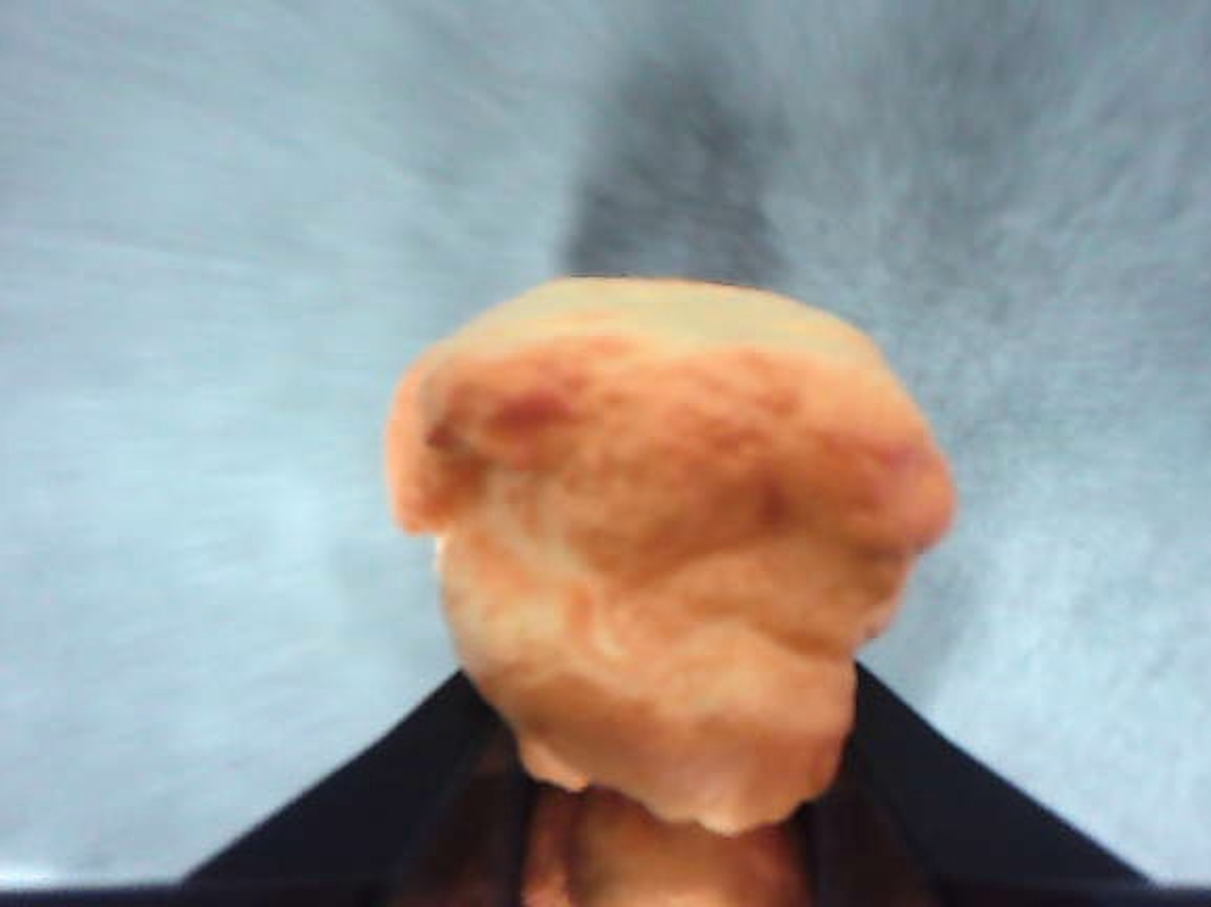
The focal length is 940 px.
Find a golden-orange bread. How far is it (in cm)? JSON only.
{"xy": [683, 488], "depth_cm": 7.2}
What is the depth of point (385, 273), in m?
0.131
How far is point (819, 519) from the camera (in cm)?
7.4
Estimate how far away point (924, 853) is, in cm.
6.9
